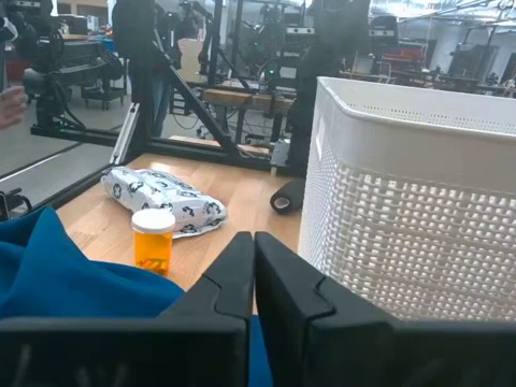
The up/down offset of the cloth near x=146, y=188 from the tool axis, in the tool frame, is 0.10 meters down.
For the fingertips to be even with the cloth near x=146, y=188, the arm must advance 0.35 meters.
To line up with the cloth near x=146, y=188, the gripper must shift left.
